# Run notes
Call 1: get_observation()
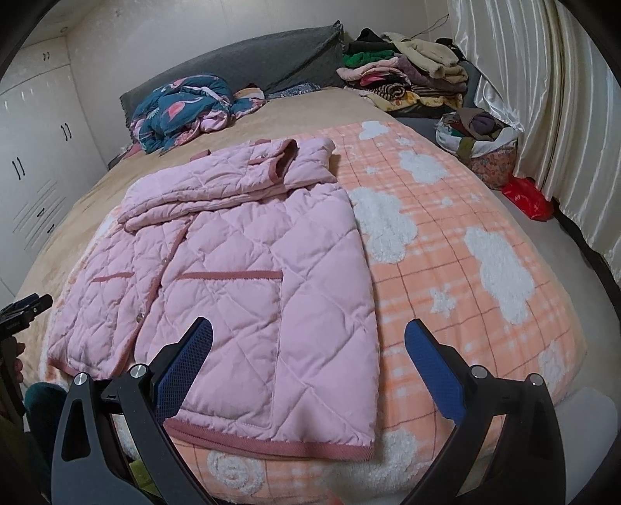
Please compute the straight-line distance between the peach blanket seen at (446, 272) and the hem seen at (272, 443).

A straight line from the peach blanket seen at (446, 272) to the hem seen at (272, 443) would be 25.7 centimetres long.

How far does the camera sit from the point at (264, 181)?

The z-distance from the camera to the point at (264, 181) is 36.7 centimetres.

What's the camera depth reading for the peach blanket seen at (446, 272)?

The camera's distance to the peach blanket seen at (446, 272) comes out to 25.1 centimetres.

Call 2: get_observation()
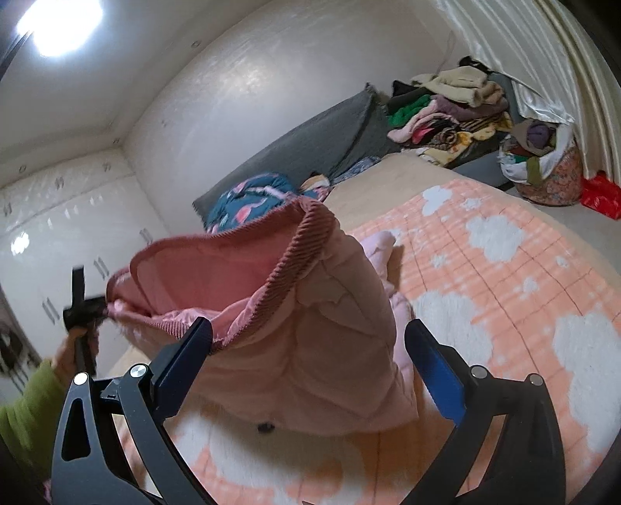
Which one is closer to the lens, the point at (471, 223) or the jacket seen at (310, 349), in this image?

Comparing how far the point at (471, 223) and the jacket seen at (310, 349) are from the camera, the nearer is the jacket seen at (310, 349).

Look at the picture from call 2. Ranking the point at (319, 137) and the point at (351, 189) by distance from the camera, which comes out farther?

Of the point at (319, 137) and the point at (351, 189), the more distant from the viewpoint is the point at (319, 137).

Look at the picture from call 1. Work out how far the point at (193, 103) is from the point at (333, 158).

Going straight from the point at (193, 103) to the point at (333, 158) covers 105.7 centimetres.

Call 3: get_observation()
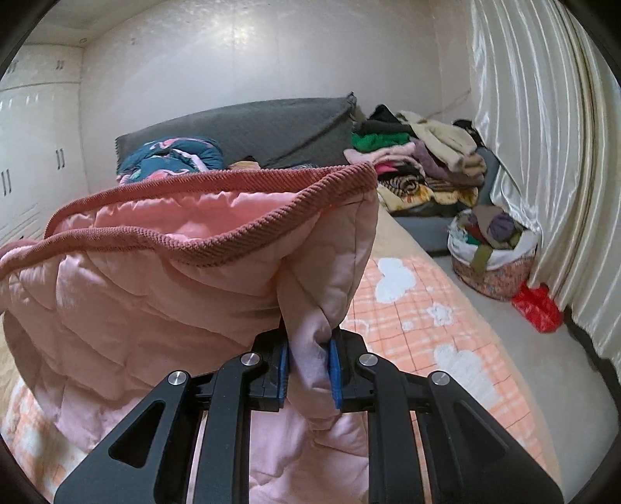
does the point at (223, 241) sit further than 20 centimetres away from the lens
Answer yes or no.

No

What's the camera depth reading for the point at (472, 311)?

The camera's distance to the point at (472, 311) comes out to 39.8 centimetres.

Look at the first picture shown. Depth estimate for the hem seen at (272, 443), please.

Seen from the camera, the hem seen at (272, 443) lies at a depth of 14.9 centimetres.

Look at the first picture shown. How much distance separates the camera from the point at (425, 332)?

The distance from the camera to the point at (425, 332) is 9.1 centimetres.

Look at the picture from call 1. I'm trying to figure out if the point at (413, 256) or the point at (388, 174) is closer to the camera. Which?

Of the point at (413, 256) and the point at (388, 174), nearest the camera position is the point at (413, 256).

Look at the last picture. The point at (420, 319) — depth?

The point at (420, 319) is at a depth of 38.5 centimetres.

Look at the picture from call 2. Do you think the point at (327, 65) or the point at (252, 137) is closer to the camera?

Weighing the point at (327, 65) against the point at (252, 137) for camera distance, the nearer is the point at (327, 65).

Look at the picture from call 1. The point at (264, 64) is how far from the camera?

The camera is separated from the point at (264, 64) by 148.7 centimetres.

